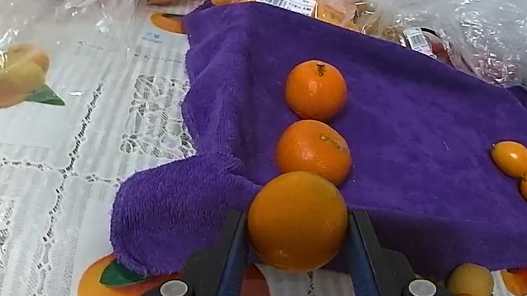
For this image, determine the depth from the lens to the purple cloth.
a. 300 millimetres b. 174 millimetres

a. 300 millimetres

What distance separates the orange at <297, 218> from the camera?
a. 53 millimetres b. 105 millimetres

b. 105 millimetres

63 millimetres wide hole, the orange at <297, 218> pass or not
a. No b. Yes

b. Yes

